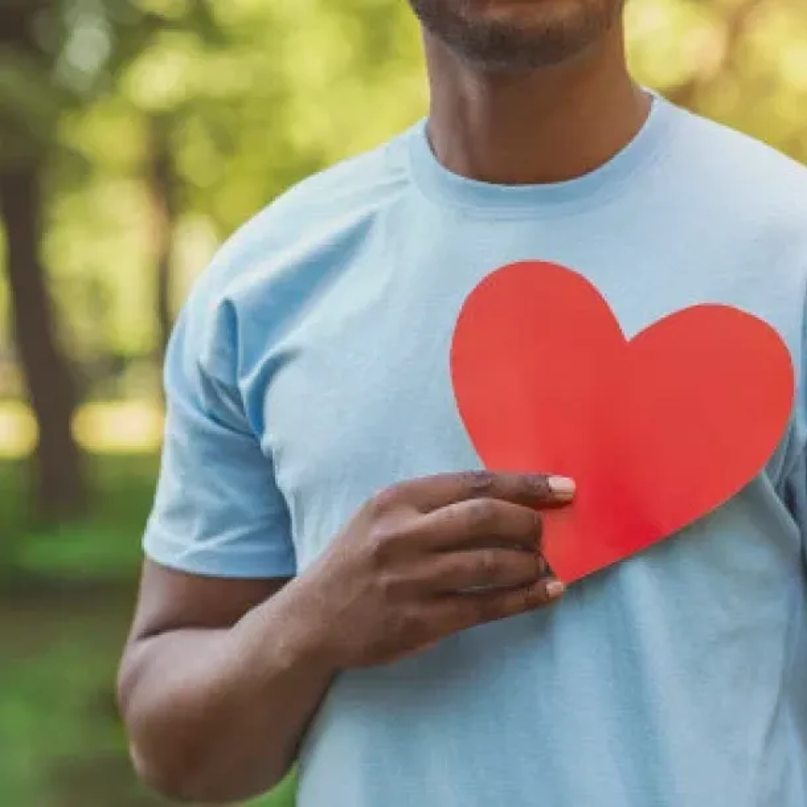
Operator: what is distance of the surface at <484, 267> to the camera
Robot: roughly 134 cm
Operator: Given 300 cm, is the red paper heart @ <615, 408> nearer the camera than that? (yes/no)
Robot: yes
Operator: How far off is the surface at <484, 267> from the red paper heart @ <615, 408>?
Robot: roughly 12 cm
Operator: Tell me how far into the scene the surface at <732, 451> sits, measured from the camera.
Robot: roughly 127 cm
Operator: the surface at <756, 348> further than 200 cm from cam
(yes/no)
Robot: no
